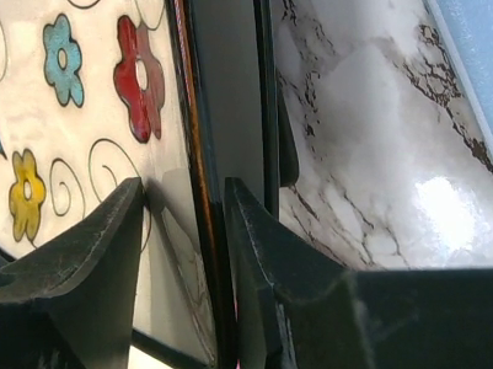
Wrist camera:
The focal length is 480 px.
1. Tell me the gap between the fingertips and the square flowered plate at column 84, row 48. Tell me briefly.
About 2.6 inches straight-line.
